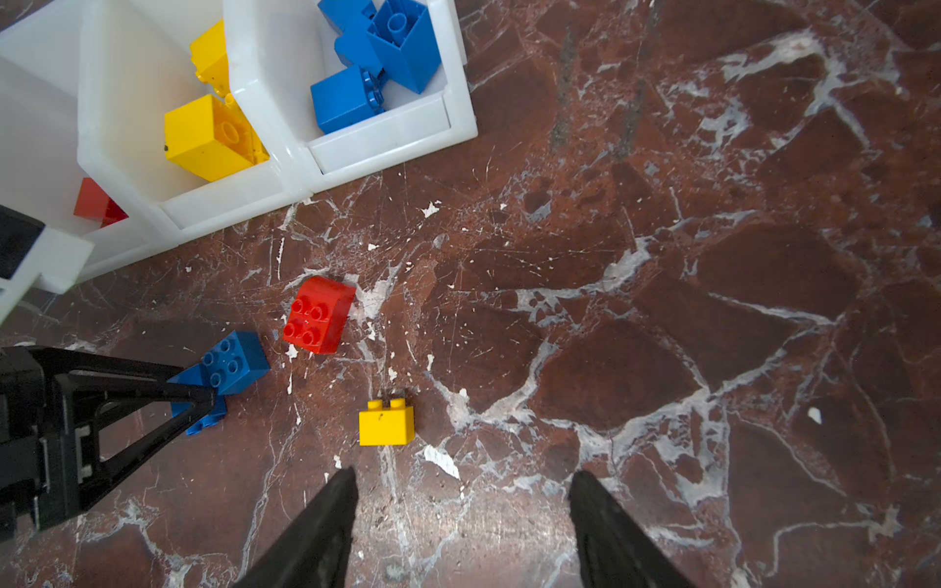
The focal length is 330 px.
The gap between the jaw tips and the small yellow brick is about 123 millimeters.
